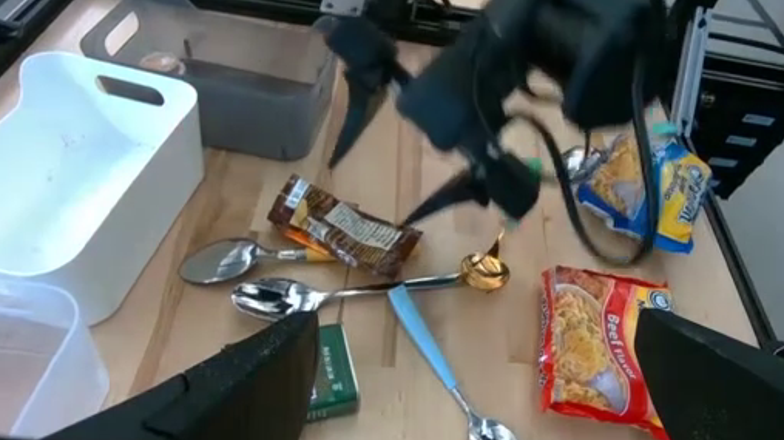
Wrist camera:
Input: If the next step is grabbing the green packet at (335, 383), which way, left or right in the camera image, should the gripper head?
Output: Left.
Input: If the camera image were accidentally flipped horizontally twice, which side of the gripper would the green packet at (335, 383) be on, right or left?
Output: Left.
